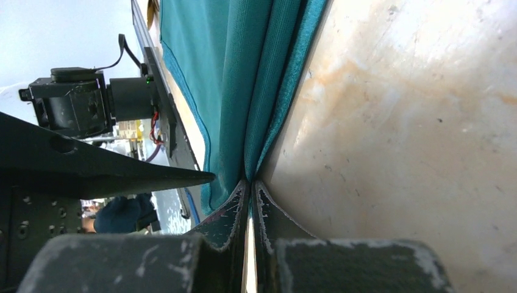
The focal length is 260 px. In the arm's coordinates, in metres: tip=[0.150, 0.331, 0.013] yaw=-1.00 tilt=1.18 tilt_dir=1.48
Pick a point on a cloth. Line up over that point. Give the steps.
Cloth: at (236, 42)
Going straight down, the gripper lands at: (251, 184)
Offset right in the image: about 0.017 m (measured in the arm's xy plane; from this camera angle, the point appears left of the landing spot)
Offset up in the image: about 0.072 m
Image right, in the arm's axes = (cos(yaw), sin(yaw)) = (cos(-1.00), sin(-1.00)) = (0.540, -0.841)
Image up, in the arm's axes = (-sin(yaw), cos(yaw)) = (0.841, 0.540)
Move = offset right * image right + offset up * image up = 0.017 * (0.540, -0.841) + 0.072 * (0.841, 0.540) = (0.070, 0.025) m
Goal = tip + move = (0.150, 0.331) + (0.070, 0.025) = (0.220, 0.356) m
Distance to move = sqrt(0.070^2 + 0.025^2) = 0.074 m
Lined up to begin with (within 0.02 m)? 0.074 >= 0.02, so no
